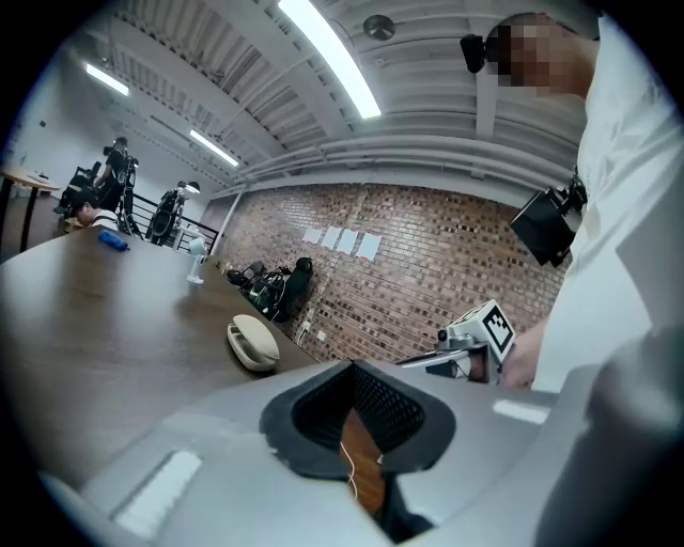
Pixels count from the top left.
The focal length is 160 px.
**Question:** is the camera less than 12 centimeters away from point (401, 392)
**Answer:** yes

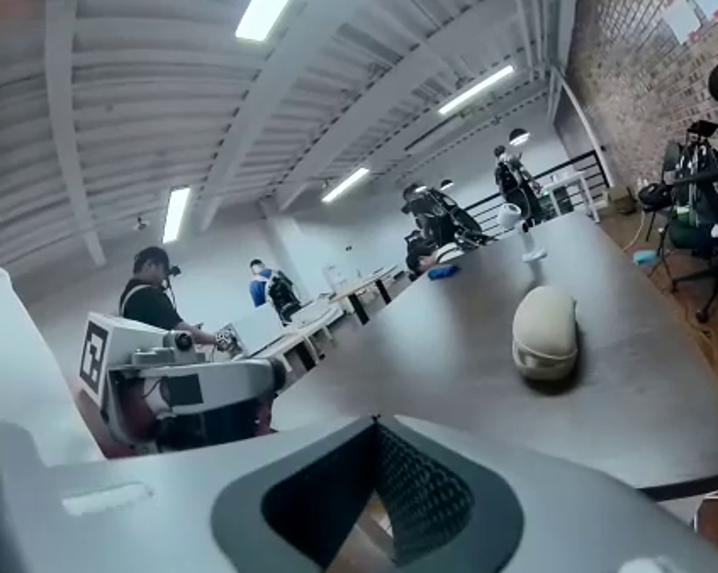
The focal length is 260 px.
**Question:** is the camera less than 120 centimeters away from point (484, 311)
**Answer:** yes

